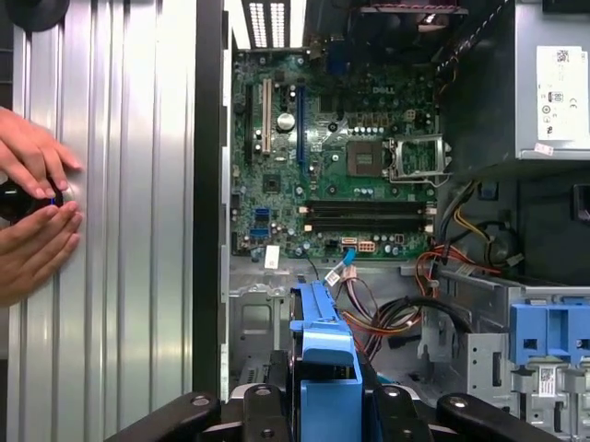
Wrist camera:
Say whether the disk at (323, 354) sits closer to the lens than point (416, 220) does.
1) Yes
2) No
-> 1
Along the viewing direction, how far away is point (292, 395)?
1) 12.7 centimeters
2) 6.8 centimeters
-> 1
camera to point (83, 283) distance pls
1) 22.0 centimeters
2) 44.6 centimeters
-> 2
